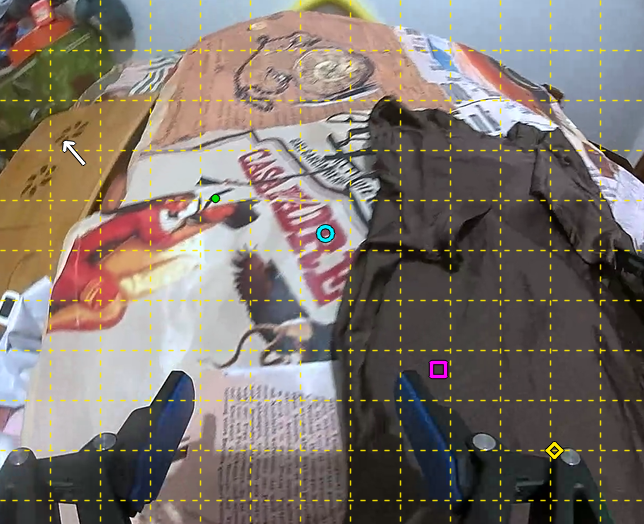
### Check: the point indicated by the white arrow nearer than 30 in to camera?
Yes.

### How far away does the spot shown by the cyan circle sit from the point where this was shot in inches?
8.5 in.

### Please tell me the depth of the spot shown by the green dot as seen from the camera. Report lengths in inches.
10.8 in.

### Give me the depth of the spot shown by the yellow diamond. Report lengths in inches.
4.3 in.

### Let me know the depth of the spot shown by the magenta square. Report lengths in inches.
5.8 in.

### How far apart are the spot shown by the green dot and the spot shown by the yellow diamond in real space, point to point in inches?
12.0 in.

